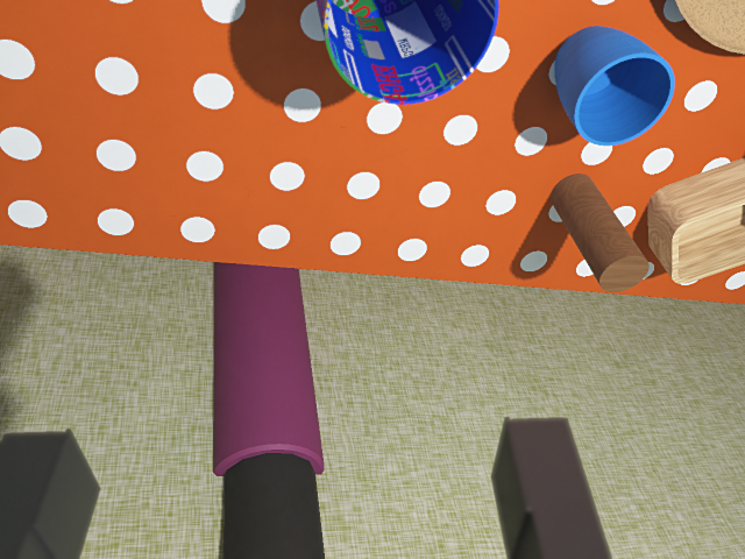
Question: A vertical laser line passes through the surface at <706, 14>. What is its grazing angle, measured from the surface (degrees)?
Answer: 61 degrees.

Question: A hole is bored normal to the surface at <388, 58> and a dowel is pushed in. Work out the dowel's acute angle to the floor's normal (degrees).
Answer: 89 degrees.

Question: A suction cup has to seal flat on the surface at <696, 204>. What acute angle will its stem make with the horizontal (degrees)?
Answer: 0 degrees.

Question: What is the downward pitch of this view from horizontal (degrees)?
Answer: 44 degrees.

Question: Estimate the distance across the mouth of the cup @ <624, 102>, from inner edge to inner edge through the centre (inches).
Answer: 1.7 in.

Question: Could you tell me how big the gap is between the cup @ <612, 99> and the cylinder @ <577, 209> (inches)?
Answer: 1.9 in.

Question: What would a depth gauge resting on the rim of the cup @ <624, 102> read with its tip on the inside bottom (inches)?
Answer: 1.5 in.

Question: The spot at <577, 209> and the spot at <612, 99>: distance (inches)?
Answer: 2.5 in.

